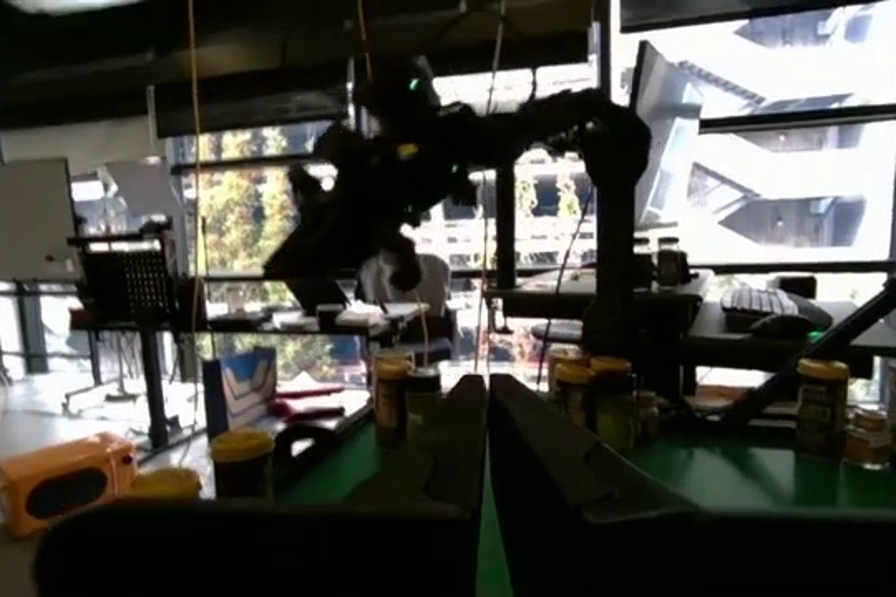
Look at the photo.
Move the end effector until it points at the yellow lid at 243,445 — how far in each direction, sideways and vertical? [centimeters] -> You'd go 16.9 centimetres to the left and 20.0 centimetres down.
gripper pushed 67 centimetres where it points... still short of the yellow lid at 243,445? -> No
